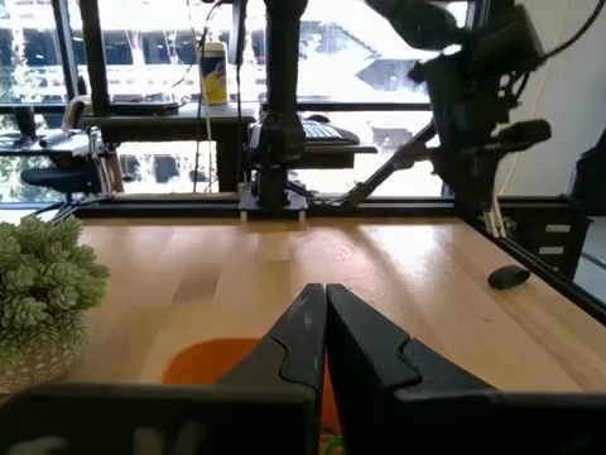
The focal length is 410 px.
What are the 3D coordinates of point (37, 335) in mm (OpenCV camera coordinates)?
(-187, 76, 273)

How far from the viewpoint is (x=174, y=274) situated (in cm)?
52.7

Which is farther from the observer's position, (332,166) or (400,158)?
(332,166)

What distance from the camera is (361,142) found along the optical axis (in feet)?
3.805

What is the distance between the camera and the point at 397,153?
0.734 metres

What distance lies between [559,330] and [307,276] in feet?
0.926

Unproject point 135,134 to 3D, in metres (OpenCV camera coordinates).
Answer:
(-0.442, -0.245, 1.052)

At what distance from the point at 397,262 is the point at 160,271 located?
0.327 metres

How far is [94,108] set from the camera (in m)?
1.069

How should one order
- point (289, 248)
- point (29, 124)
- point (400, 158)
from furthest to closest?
1. point (29, 124)
2. point (400, 158)
3. point (289, 248)

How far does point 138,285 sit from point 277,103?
37.8 centimetres

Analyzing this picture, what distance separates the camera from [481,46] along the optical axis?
0.499 m

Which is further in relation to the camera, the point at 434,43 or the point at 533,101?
the point at 533,101

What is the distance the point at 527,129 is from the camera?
19.92 inches

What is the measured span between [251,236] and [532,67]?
43.9 cm

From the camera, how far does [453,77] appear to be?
519 mm

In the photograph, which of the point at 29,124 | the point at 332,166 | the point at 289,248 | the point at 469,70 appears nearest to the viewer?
the point at 469,70

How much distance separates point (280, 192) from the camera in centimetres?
75.2

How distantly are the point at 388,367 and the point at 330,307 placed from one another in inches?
1.09

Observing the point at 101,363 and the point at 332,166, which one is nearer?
the point at 101,363

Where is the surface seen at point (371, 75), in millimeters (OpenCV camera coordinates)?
(459, -1026, 2798)

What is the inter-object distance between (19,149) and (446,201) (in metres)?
1.850

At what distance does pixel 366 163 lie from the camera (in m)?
1.151
